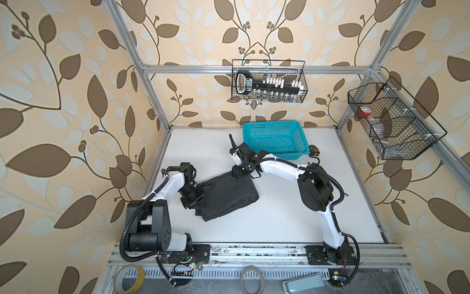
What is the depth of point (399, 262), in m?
0.744
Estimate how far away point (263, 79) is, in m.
0.835
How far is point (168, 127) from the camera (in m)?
1.249
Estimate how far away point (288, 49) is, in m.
0.872
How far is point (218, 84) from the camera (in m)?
1.016
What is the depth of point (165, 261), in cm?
73.7
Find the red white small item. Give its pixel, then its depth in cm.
(364, 110), 89.2 cm
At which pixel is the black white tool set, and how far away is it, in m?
(245, 84), 0.866 m
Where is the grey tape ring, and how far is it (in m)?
(250, 267), 0.735 m
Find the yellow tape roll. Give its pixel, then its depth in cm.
(118, 278), 67.6 cm
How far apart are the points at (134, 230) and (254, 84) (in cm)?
73.2
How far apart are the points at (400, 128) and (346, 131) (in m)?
0.469
